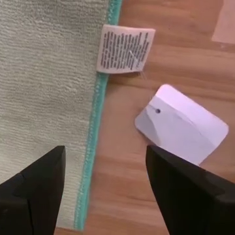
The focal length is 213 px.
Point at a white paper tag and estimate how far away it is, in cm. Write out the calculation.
Pixel: (182, 130)
Edge pixels: (147, 104), (214, 149)
Apparent size = √((214 − 147)² + (149 − 104)²) = 81 px
Physical size ≈ 5.2 cm
Distance = focal length × physical size / apparent size = 213 × 5.2 / 81 = 13.7 cm
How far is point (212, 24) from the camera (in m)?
0.114
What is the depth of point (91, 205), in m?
0.163
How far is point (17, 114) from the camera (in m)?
0.148
